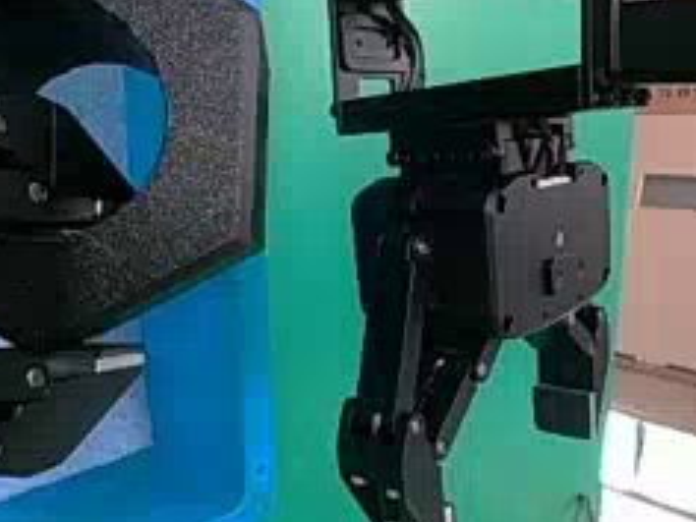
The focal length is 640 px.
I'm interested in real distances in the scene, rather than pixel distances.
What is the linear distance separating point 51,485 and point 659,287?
7.432 feet

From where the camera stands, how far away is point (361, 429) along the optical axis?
0.587 ft

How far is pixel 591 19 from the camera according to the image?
15.9cm

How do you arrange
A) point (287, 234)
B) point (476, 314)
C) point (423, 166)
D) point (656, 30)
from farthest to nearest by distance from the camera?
point (287, 234) > point (423, 166) > point (476, 314) > point (656, 30)

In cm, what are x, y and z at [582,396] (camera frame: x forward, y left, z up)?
(25.3, -9.7, -5.6)

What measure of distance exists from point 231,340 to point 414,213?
181 mm

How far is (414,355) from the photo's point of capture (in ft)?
0.583

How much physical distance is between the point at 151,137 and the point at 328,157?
0.522ft

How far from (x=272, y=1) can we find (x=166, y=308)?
0.225m

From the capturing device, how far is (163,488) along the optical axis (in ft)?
1.171

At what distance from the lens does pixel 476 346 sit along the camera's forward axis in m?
0.183

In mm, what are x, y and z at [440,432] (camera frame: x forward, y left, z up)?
(178, -27, -49)

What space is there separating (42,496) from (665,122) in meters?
2.335

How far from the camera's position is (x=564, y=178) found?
0.197 meters

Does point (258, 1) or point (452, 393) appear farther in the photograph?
point (258, 1)

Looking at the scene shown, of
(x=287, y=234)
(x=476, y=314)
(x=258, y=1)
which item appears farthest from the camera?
(x=287, y=234)

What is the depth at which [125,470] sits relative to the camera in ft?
1.225

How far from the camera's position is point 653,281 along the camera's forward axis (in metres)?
2.237

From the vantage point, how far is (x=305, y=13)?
1.533ft

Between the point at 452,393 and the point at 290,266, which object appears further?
the point at 290,266

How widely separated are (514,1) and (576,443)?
58.6 cm

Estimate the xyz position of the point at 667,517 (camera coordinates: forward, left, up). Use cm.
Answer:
(135.3, -72.2, -58.0)
